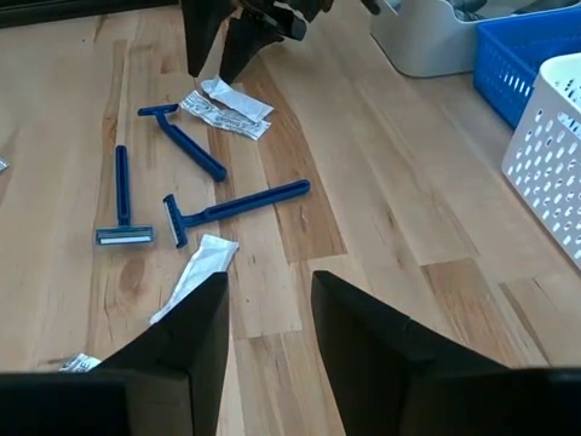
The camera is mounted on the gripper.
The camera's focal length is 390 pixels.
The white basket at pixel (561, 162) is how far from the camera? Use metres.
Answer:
0.247m
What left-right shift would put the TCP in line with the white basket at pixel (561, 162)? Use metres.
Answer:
right by 0.195m
